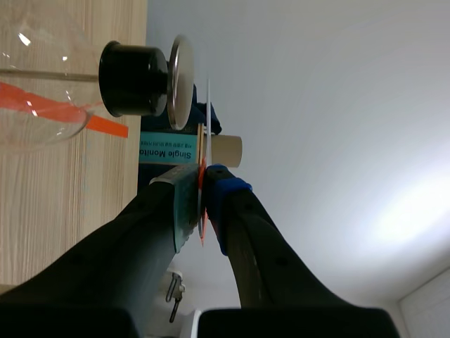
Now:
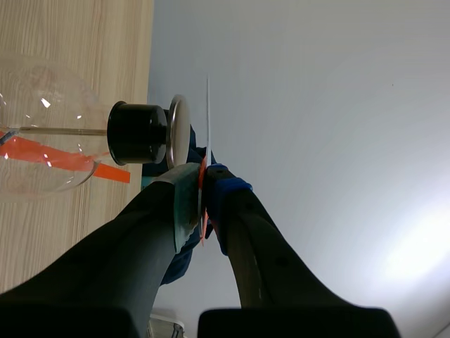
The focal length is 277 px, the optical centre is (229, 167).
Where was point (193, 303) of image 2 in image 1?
[190, 255]
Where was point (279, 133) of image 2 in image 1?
[283, 90]
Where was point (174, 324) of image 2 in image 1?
[173, 274]
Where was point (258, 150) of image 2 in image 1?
[260, 107]
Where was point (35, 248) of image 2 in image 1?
[30, 202]
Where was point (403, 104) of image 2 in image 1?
[416, 63]
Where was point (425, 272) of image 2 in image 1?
[414, 233]
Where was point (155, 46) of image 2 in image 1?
out of view
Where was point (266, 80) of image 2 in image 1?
[272, 31]
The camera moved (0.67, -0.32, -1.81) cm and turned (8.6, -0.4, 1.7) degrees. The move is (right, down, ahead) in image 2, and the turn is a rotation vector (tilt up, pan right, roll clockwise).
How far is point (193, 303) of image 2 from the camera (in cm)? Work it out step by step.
Same point in image 1: (190, 255)
Lens distortion: small
With the camera's turn undone = (190, 255) rotated by (-8.6, 0.4, -1.7) degrees = (193, 305)
Parallax in y = 305 − 303 = 2 px, too small to triangulate
Estimated depth ≈ 182.9 cm
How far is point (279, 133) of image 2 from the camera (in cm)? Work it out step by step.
Same point in image 1: (283, 90)
Lens distortion: small
With the camera's turn undone = (283, 90) rotated by (-8.6, 0.4, -1.7) degrees = (282, 132)
Parallax in x = 282 − 279 = 3 px, too small to triangulate
Estimated depth ≈ 106.9 cm
